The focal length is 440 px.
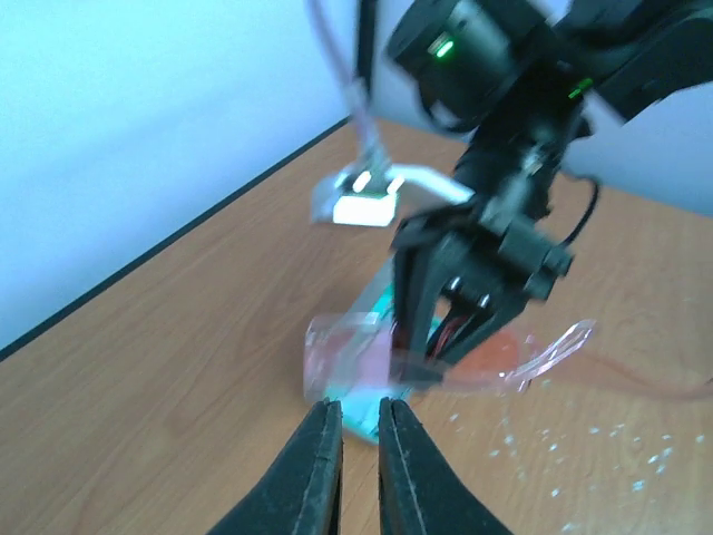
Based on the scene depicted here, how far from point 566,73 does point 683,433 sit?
377 millimetres

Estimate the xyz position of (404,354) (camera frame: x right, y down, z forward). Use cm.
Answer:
(2.9, 4.7, 23.9)

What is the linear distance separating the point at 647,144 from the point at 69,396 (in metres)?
0.87

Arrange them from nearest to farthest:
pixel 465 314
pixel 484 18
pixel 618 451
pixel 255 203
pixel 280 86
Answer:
pixel 484 18, pixel 465 314, pixel 618 451, pixel 255 203, pixel 280 86

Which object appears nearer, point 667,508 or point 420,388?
point 420,388

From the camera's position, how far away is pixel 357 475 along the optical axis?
37.3cm

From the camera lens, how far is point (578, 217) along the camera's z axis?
66.6 centimetres

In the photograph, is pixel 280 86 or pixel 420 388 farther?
pixel 280 86

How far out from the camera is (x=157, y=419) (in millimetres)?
401

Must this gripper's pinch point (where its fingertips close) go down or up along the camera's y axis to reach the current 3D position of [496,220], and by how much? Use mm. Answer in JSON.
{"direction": "up", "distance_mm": 59}

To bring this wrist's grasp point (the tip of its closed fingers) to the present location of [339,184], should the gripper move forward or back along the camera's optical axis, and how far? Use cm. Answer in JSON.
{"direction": "forward", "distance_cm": 13.0}

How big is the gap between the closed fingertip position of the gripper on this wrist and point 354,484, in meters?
0.31

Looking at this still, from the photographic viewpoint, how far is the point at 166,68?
1.672 feet

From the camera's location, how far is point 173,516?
34.3 centimetres

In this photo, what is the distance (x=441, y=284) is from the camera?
9.10 inches

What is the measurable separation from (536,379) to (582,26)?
0.33 meters

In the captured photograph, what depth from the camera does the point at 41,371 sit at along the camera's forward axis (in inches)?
16.96

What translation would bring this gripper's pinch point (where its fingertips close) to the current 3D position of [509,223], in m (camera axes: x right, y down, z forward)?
(0.076, -0.057, 0.119)

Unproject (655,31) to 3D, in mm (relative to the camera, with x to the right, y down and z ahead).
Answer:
(146, -115, 209)

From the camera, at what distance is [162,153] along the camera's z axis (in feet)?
1.80

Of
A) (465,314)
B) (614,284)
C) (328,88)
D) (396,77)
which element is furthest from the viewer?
(396,77)

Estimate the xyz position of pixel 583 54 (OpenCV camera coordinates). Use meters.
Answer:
(0.121, -0.113, 0.227)

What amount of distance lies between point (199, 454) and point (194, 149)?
0.40 meters

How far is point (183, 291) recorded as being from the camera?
51.8cm

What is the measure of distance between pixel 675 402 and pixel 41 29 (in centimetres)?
70.3

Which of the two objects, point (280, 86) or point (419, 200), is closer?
point (419, 200)

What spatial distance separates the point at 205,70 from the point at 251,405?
0.42 m
